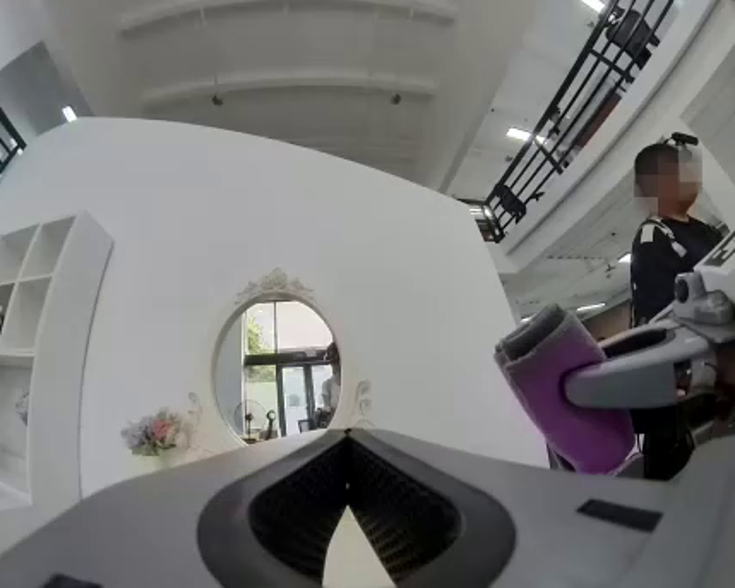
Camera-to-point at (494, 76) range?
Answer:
Approximately 3.04 m.
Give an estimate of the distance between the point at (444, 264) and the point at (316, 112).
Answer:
~4.30 m
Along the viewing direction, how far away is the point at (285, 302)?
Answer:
Looks like 1.00 m.
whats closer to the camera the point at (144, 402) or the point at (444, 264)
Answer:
The point at (144, 402).
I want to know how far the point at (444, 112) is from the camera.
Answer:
The point at (444, 112) sits about 4.16 m away.
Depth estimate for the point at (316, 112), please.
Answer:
3.94 m, roughly.
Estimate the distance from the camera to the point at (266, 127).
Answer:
Estimated at 3.90 m.
